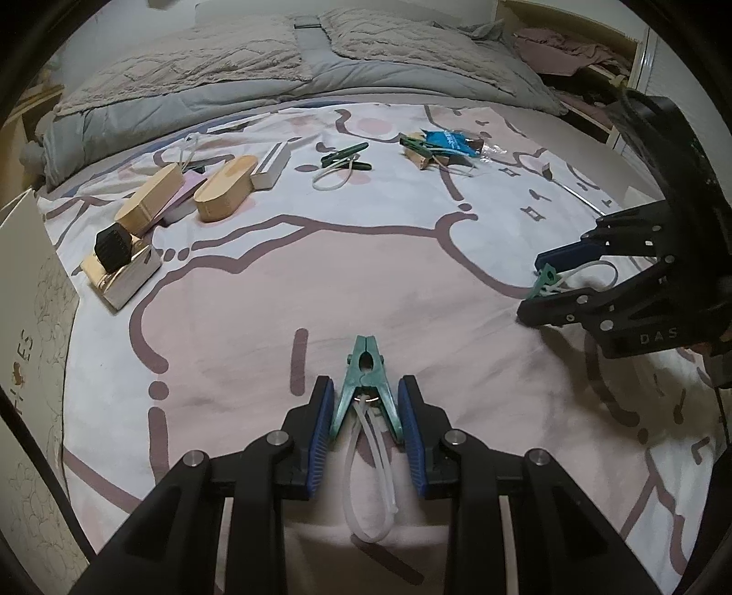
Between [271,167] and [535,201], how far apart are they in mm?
294

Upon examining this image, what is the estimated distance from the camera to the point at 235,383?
0.129 meters

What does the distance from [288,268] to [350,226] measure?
2.40 inches

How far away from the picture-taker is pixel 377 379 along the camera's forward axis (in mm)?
124

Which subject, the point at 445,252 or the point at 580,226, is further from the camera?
the point at 580,226

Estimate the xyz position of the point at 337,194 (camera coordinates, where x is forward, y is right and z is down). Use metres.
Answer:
(0.233, -0.023, -0.106)

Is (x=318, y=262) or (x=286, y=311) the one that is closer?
(x=286, y=311)

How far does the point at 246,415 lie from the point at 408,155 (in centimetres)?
32.1

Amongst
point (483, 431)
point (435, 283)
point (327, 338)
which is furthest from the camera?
point (435, 283)

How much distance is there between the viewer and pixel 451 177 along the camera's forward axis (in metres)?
0.280

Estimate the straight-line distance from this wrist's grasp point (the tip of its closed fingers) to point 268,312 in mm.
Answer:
69

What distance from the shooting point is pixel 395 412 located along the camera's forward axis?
0.381 feet

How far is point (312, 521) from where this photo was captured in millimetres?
92

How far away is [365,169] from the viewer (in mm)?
270

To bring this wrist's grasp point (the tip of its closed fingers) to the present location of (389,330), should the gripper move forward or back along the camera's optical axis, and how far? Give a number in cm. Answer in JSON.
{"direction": "forward", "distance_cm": 2.1}

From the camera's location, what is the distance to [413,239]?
0.200 meters

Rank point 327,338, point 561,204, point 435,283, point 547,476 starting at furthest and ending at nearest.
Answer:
1. point 561,204
2. point 435,283
3. point 327,338
4. point 547,476

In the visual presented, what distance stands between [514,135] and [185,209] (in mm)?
584

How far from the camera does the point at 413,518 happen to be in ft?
0.309

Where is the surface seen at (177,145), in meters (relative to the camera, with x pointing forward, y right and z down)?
(0.274, -0.259, -0.234)

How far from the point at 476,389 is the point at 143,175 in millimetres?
432

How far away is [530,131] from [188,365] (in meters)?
0.852

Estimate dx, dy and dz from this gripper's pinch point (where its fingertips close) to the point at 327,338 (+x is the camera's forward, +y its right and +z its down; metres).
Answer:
(0.016, -0.019, -0.022)

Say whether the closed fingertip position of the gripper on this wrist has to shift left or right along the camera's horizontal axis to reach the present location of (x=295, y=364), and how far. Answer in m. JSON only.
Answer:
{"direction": "left", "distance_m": 0.034}

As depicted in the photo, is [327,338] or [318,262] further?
[318,262]

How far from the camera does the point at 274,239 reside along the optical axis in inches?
7.60

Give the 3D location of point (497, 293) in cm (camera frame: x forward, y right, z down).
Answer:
(17.4, 9.0, -1.3)
